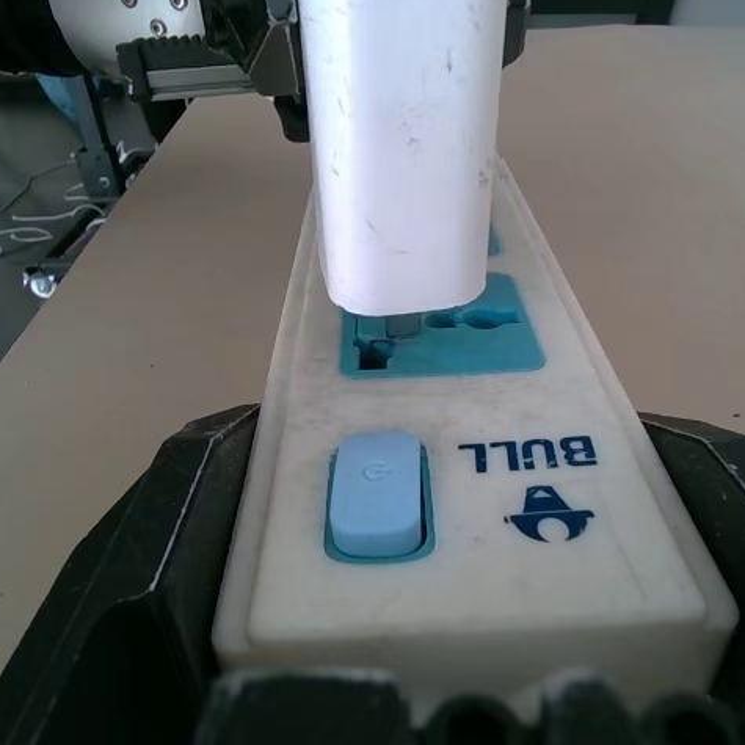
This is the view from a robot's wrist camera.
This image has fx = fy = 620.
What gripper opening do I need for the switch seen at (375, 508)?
~0.4 in

